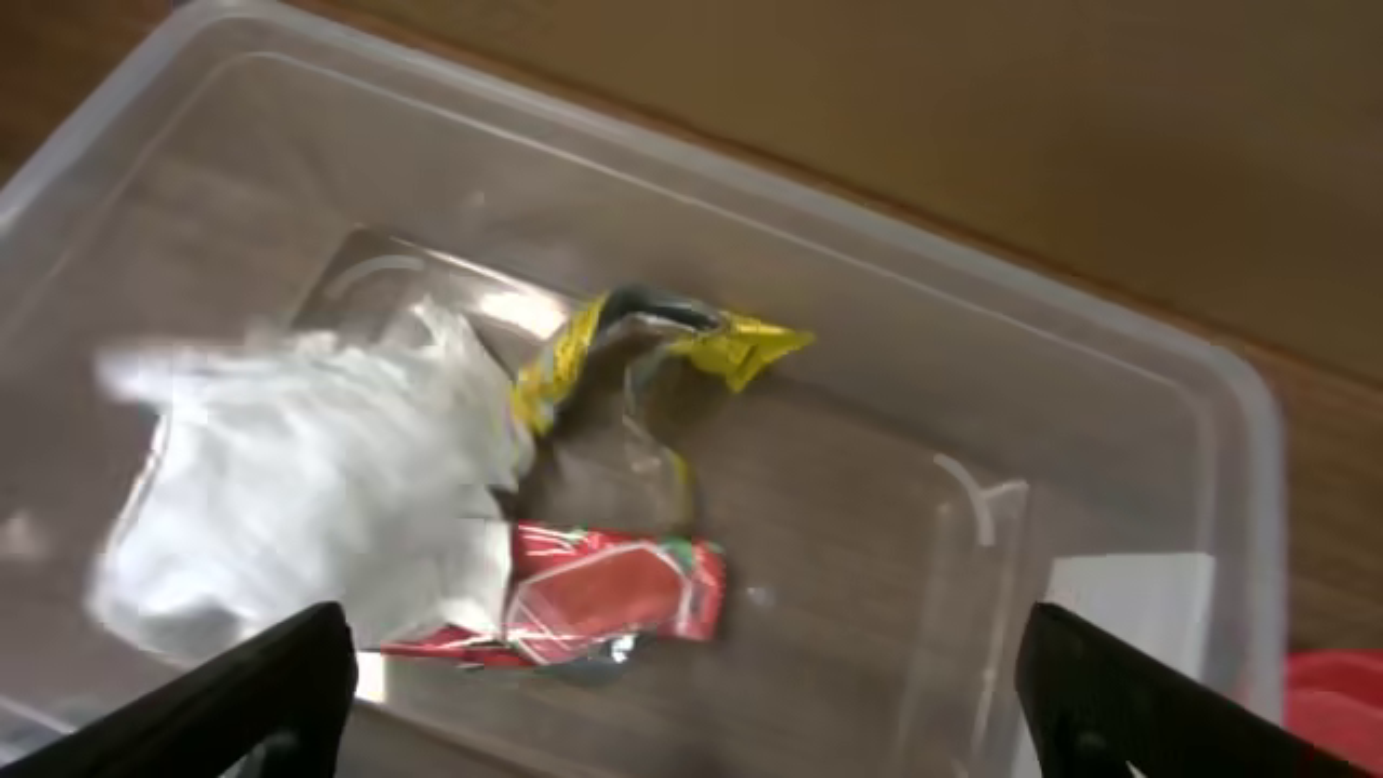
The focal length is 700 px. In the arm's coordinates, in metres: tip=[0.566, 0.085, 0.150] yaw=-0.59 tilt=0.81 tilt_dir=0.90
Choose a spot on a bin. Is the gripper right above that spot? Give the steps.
Bin: pixel (1124, 435)
Where the gripper would land: (650, 645)
Offset right in the picture ≈ 0.140 m
Offset up in the picture ≈ 0.060 m
Picture right, in the arm's axes = (cos(yaw), sin(yaw)) = (cos(-0.59), sin(-0.59)) = (0.831, -0.556)
Picture up, in the arm's axes = (-sin(yaw), cos(yaw)) = (0.556, 0.831)
Move = offset right × picture right + offset up × picture up = 0.140 × (0.831, -0.556) + 0.060 × (0.556, 0.831) = (0.150, -0.028) m
Target = tip + move = (0.566, 0.085) + (0.150, -0.028) = (0.716, 0.057) m
Distance to move = √(0.150² + (-0.028)²) = 0.153 m
Lined up (within 0.02 m)? 0.153 ≥ 0.02, so no
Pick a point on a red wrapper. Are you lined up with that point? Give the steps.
Red wrapper: pixel (608, 601)
Where the gripper would land: (650, 645)
Offset right in the picture ≈ -0.015 m
Offset up in the picture ≈ 0.013 m
Picture right, in the arm's axes = (cos(yaw), sin(yaw)) = (cos(-0.59), sin(-0.59)) = (0.831, -0.556)
Picture up, in the arm's axes = (-sin(yaw), cos(yaw)) = (0.556, 0.831)
Move = offset right × picture right + offset up × picture up = -0.015 × (0.831, -0.556) + 0.013 × (0.556, 0.831) = (-0.005, 0.019) m
Target = tip + move = (0.566, 0.085) + (-0.005, 0.019) = (0.561, 0.104) m
Distance to move = √((-0.005)² + 0.019²) = 0.01965 m
Lined up (within 0.02 m)? 0.01965 < 0.02, so yes
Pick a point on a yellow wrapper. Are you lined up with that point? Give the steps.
Yellow wrapper: pixel (740, 349)
Where the gripper would land: (650, 645)
Offset right in the picture ≈ 0.027 m
Offset up in the picture ≈ 0.096 m
Picture right, in the arm's axes = (cos(yaw), sin(yaw)) = (cos(-0.59), sin(-0.59)) = (0.831, -0.556)
Picture up, in the arm's axes = (-sin(yaw), cos(yaw)) = (0.556, 0.831)
Move = offset right × picture right + offset up × picture up = 0.027 × (0.831, -0.556) + 0.096 × (0.556, 0.831) = (0.076, 0.065) m
Target = tip + move = (0.566, 0.085) + (0.076, 0.065) = (0.642, 0.150) m
Distance to move = √(0.076² + 0.065²) = 0.100 m
Lined up (within 0.02 m)? 0.100 ≥ 0.02, so no
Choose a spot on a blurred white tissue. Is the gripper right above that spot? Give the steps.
Blurred white tissue: pixel (305, 508)
Where the gripper would land: (650, 645)
Offset right in the picture ≈ -0.099 m
Offset up in the picture ≈ 0.035 m
Picture right, in the arm's axes = (cos(yaw), sin(yaw)) = (cos(-0.59), sin(-0.59)) = (0.831, -0.556)
Picture up, in the arm's axes = (-sin(yaw), cos(yaw)) = (0.556, 0.831)
Move = offset right × picture right + offset up × picture up = -0.099 × (0.831, -0.556) + 0.035 × (0.556, 0.831) = (-0.063, 0.084) m
Target = tip + move = (0.566, 0.085) + (-0.063, 0.084) = (0.503, 0.169) m
Distance to move = √((-0.063)² + 0.084²) = 0.105 m
Lined up (within 0.02 m)? 0.105 ≥ 0.02, so no
